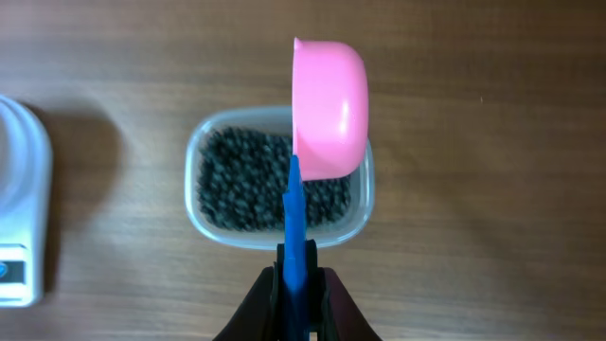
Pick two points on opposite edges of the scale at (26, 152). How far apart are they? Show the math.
Actual size ≈ 20.3 cm
Opposite edges: (26, 108), (26, 305)
Size in pixels = 305 − 108 = 197 px
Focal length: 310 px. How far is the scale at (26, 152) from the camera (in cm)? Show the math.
Distance from the camera = focal length × actual size / size in pixels = 310 × 20.3 / 197 = 31.9 cm
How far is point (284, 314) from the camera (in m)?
0.08
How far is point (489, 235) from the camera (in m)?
0.33
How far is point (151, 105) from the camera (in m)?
0.34
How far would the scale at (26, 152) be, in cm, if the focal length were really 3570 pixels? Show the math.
Distance from the camera = focal length × actual size / size in pixels = 3570 × 20.3 / 197 = 367.9 cm
